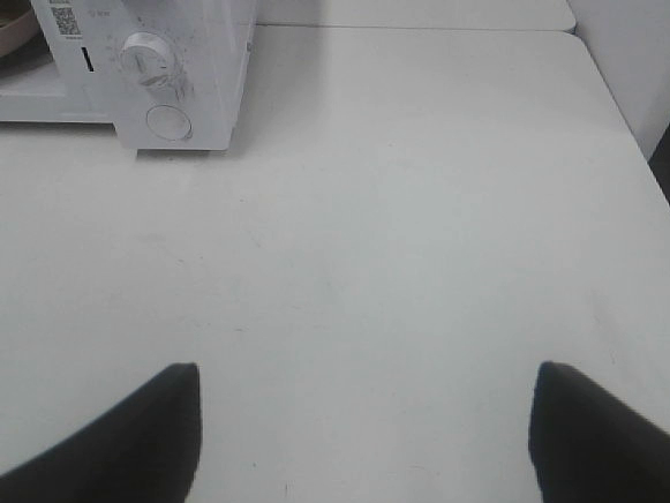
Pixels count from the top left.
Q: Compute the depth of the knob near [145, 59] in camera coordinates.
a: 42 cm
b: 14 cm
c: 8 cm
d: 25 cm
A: a
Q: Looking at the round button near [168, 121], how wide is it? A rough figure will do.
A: 3 cm
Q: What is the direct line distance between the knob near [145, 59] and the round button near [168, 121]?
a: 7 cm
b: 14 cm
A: a
